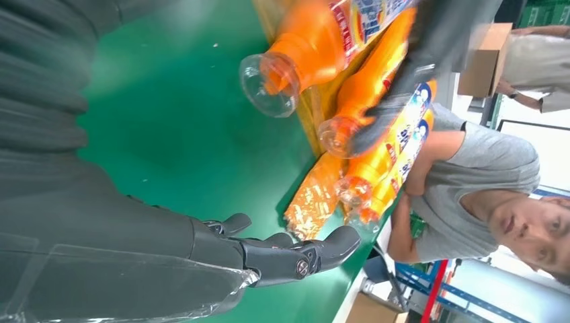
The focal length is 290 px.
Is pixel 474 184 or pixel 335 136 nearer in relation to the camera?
pixel 335 136

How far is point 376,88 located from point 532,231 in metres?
0.475

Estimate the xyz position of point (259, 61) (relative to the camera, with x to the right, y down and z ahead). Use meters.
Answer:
(-0.022, -0.093, 0.260)

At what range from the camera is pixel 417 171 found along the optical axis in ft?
2.607

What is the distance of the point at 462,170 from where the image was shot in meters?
0.731

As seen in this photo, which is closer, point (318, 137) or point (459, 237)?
point (318, 137)

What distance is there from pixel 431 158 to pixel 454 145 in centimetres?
6.3

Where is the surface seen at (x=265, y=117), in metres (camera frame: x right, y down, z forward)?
(-0.020, -0.054, 0.329)

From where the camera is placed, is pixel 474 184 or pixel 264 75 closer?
pixel 264 75

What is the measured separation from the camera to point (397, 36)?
0.402m

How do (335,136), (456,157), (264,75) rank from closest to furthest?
(264,75), (335,136), (456,157)

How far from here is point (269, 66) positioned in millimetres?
262

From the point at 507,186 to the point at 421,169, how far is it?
193 millimetres

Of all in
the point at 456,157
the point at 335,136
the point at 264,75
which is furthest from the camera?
the point at 456,157

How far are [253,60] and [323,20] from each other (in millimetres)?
77

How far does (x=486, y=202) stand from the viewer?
2.288 ft

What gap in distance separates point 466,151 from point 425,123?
0.181 metres

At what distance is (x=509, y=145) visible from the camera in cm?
65.7

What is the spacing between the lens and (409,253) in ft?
3.035

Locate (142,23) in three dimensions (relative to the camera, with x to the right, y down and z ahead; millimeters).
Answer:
(-101, -101, 205)

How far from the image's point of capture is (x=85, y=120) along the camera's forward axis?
0.195 m

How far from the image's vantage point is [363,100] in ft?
1.244

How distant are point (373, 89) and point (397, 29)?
0.347 feet
